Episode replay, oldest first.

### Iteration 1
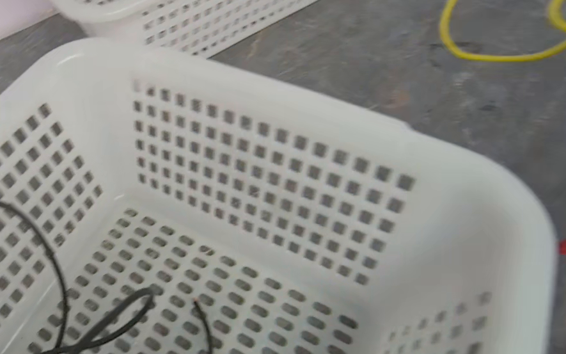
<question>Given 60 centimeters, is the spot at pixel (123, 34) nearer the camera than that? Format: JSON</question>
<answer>{"estimate": true}</answer>
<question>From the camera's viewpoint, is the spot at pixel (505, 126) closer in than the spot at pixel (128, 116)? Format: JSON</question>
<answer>{"estimate": false}</answer>
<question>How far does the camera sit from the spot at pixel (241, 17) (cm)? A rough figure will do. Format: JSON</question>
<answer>{"estimate_cm": 38}</answer>

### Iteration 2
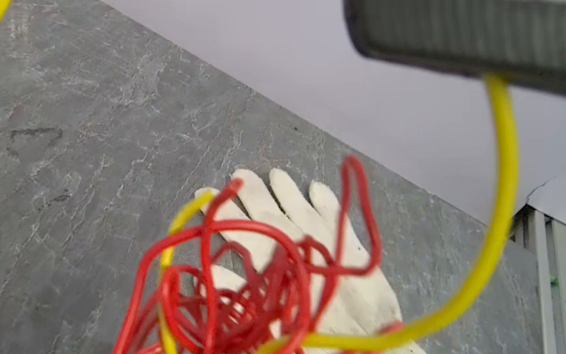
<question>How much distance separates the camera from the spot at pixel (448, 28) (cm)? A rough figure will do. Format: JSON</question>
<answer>{"estimate_cm": 7}</answer>

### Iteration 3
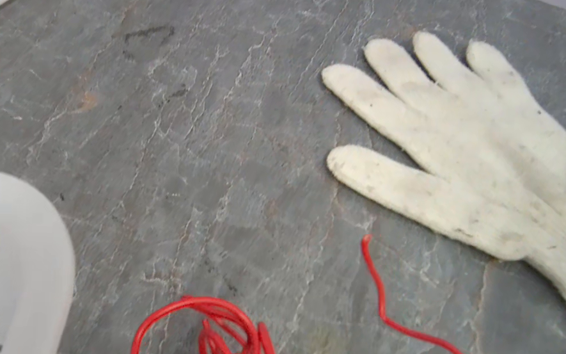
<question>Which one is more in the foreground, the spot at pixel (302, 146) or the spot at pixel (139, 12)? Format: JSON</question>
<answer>{"estimate": "spot at pixel (302, 146)"}</answer>
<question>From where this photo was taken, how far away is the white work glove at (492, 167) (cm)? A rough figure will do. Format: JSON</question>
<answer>{"estimate_cm": 29}</answer>
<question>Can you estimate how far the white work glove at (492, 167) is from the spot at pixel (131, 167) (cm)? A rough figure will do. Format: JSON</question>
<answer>{"estimate_cm": 22}</answer>

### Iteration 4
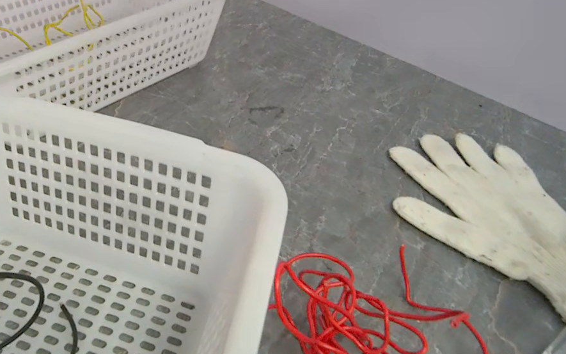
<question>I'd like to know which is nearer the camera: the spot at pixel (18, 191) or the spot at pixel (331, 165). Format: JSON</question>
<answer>{"estimate": "spot at pixel (18, 191)"}</answer>
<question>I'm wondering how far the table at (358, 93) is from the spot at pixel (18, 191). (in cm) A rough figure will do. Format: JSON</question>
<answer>{"estimate_cm": 41}</answer>
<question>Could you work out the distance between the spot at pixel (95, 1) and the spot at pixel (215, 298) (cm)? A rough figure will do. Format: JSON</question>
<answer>{"estimate_cm": 50}</answer>
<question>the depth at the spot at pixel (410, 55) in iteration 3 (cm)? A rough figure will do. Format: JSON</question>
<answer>{"estimate_cm": 35}</answer>
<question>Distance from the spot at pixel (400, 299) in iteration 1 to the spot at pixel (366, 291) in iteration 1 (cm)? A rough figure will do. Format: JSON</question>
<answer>{"estimate_cm": 2}</answer>
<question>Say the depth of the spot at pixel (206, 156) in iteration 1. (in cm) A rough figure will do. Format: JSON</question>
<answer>{"estimate_cm": 26}</answer>
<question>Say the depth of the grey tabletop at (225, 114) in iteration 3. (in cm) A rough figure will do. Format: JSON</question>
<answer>{"estimate_cm": 29}</answer>
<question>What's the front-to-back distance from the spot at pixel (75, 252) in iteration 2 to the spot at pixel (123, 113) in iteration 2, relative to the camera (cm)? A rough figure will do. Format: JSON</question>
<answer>{"estimate_cm": 12}</answer>
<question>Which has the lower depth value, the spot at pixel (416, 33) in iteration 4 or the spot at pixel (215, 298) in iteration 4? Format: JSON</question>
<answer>{"estimate": "spot at pixel (215, 298) in iteration 4"}</answer>
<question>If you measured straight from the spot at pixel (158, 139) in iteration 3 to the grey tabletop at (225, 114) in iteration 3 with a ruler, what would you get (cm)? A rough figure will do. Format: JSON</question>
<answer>{"estimate_cm": 5}</answer>
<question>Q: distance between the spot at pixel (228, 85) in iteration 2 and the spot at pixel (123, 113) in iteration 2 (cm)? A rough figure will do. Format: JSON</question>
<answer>{"estimate_cm": 14}</answer>
